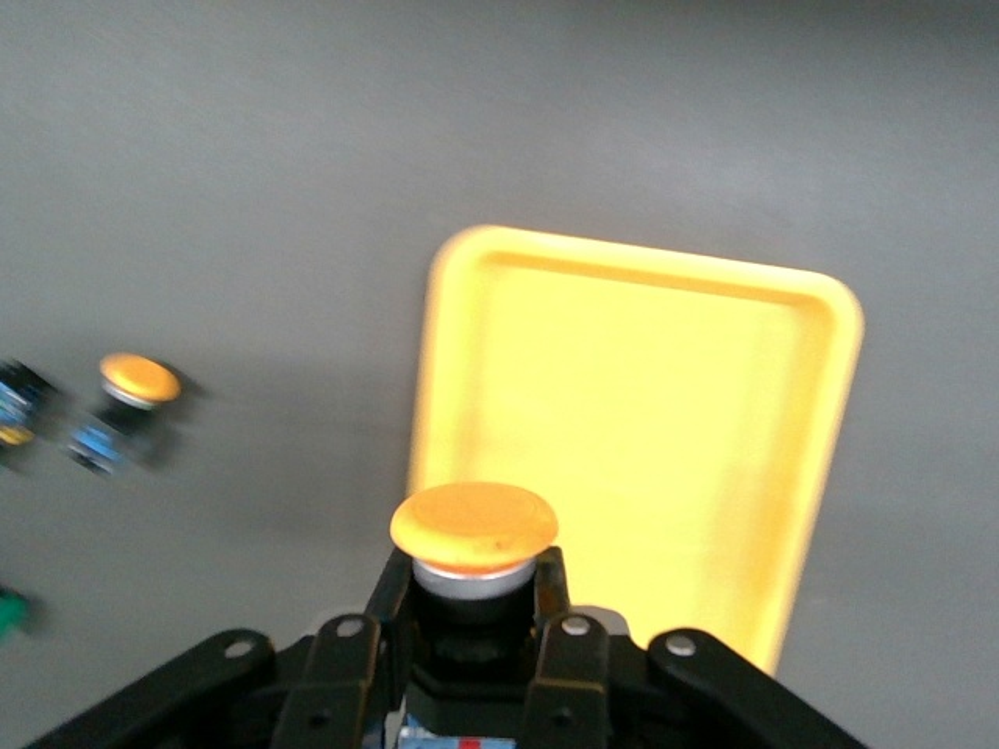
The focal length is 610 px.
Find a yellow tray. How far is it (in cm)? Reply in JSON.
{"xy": [661, 390], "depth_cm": 41.7}
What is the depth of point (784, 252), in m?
0.395
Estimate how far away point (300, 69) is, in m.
0.379
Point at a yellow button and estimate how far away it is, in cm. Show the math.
Location: (473, 529)
Opposite edges: (391, 528), (556, 528)
Apparent size = 556 - 391 = 165 px
Physical size: about 4.0 cm
Distance from the camera = focal length * physical size / apparent size = 610 * 4.0 / 165 = 14.8 cm
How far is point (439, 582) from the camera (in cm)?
13.7
